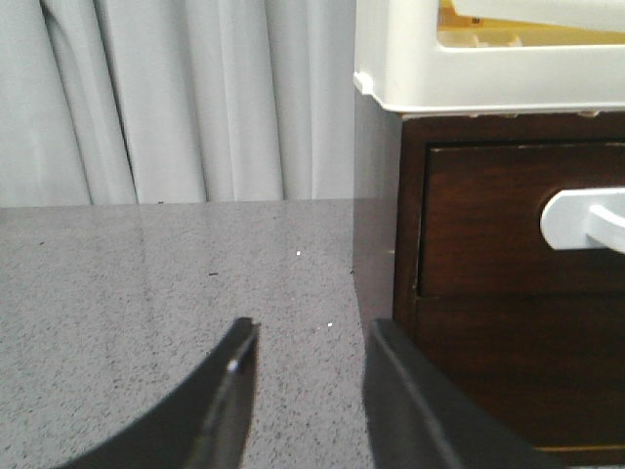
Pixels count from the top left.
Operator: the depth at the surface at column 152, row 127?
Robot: ~27.4 in
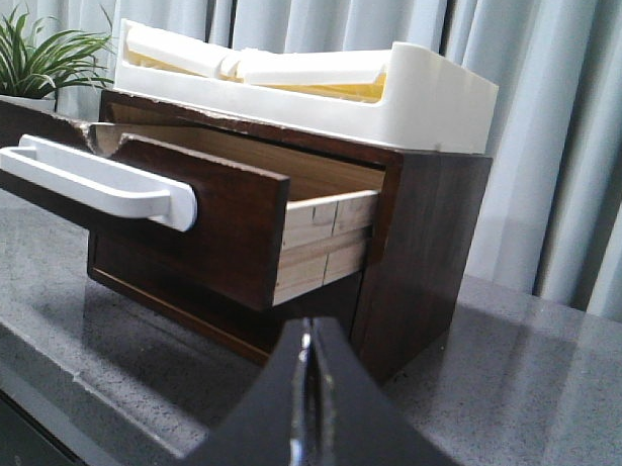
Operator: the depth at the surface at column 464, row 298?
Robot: ~27.3 in
